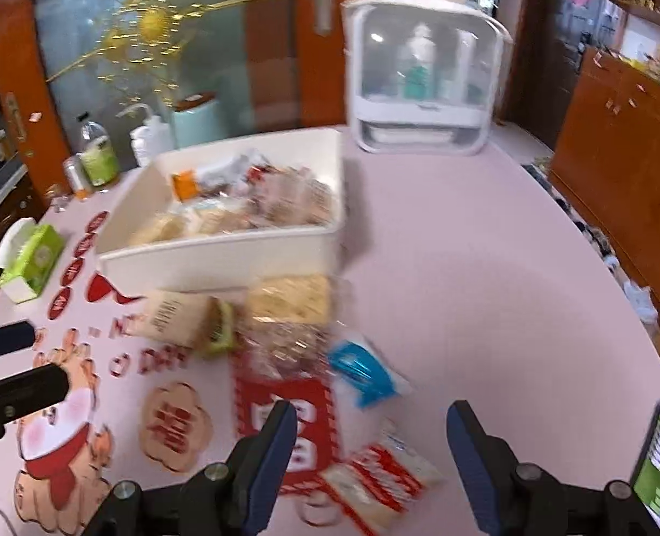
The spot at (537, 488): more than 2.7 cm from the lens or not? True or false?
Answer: true
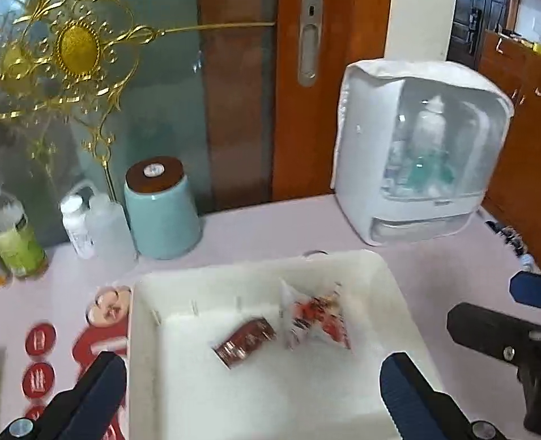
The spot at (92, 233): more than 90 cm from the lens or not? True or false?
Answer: false
